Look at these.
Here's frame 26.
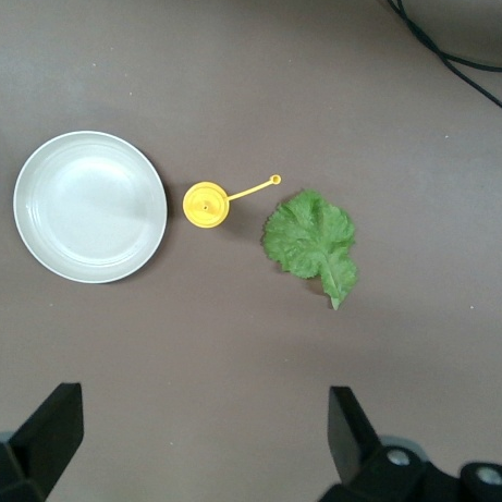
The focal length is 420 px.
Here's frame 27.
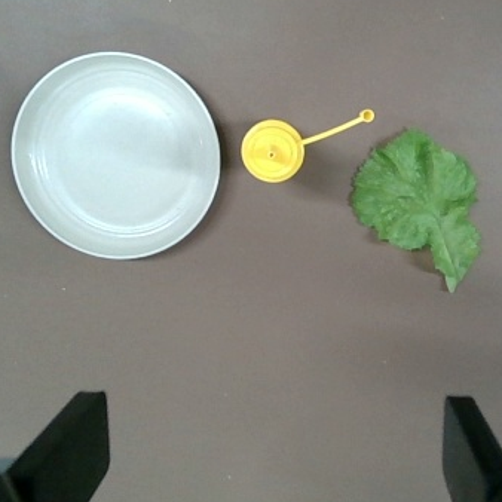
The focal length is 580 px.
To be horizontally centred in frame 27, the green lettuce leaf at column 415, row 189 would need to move left.
